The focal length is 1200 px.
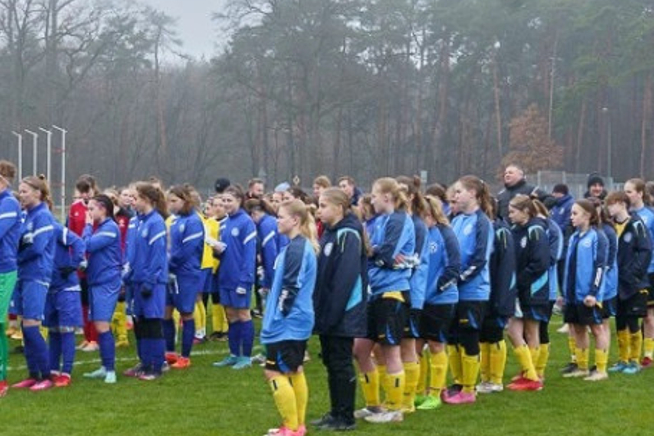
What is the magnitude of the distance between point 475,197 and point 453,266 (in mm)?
789

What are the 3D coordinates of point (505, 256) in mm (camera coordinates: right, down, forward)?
(1585, 345, 10577)

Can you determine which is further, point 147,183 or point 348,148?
point 348,148

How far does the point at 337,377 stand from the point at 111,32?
60.5m

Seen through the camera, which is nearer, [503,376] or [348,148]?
[503,376]

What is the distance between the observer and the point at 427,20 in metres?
70.5

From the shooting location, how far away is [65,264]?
11163 millimetres

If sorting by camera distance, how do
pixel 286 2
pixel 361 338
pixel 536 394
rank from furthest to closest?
pixel 286 2 → pixel 536 394 → pixel 361 338

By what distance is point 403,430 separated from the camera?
9.22 metres

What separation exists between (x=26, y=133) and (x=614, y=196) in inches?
2258

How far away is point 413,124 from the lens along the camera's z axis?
7388 centimetres

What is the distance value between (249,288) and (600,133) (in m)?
59.6

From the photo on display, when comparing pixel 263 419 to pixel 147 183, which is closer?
pixel 263 419

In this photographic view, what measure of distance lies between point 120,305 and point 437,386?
5.42 meters

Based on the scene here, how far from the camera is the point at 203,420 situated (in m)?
9.54

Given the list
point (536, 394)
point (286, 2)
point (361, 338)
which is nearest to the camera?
point (361, 338)

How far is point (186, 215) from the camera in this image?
12.6 m

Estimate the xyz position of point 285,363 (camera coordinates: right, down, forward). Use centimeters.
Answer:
(-30, 104, 859)

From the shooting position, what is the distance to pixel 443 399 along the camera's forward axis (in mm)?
10646

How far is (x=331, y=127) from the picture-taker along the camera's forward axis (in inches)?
2898

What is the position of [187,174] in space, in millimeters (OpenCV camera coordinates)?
(-9077, -2813, 78416)

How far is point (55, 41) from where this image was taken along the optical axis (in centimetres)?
6486

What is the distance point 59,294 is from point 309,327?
11.2 ft
